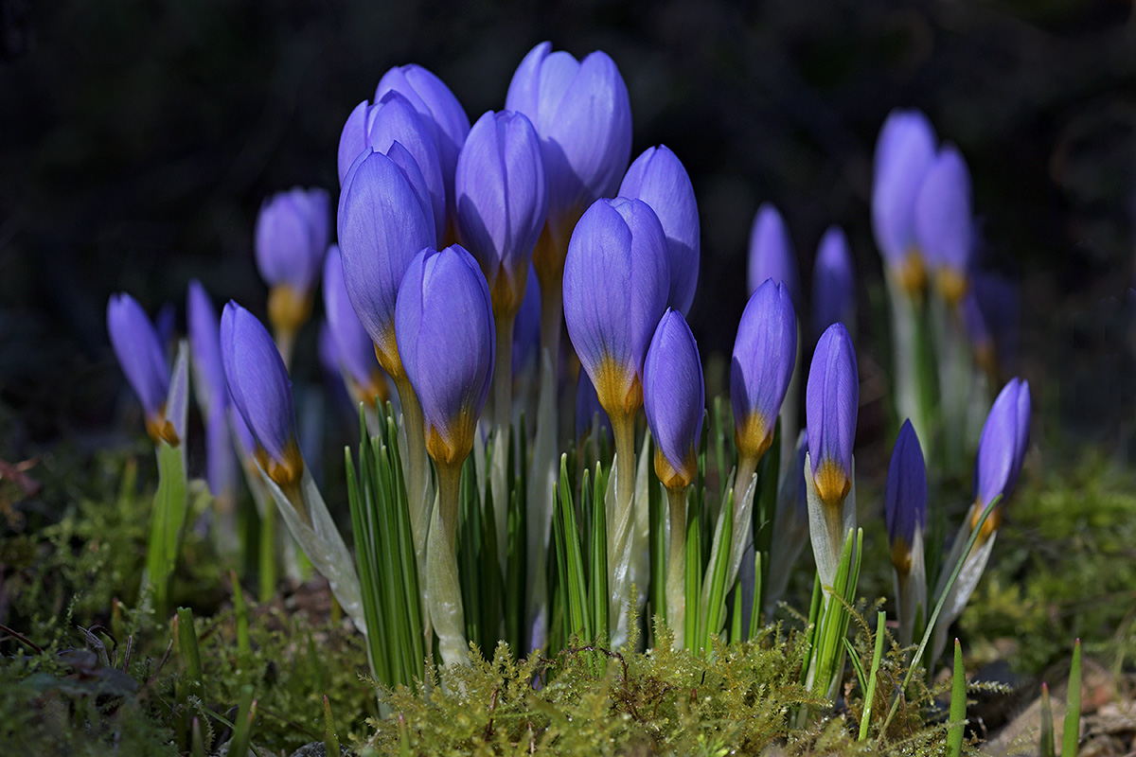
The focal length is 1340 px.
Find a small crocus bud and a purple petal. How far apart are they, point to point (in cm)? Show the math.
Small crocus bud: pixel (380, 246), depth ≈ 30.5 cm
Purple petal: pixel (671, 214), depth ≈ 32.2 cm
Gap in the image plane ≈ 6.8 cm
Depth gap = 32.2 - 30.5 = 1.7 cm
Total distance = sqrt(gap in the image plane^2 + depth gap^2) = sqrt(6.8^2 + 1.7^2) = 7.0 cm
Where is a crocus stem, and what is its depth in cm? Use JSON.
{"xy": [447, 569], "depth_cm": 32.1}
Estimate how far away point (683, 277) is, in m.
0.33
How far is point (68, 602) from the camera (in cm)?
38.9
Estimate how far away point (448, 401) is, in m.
0.30
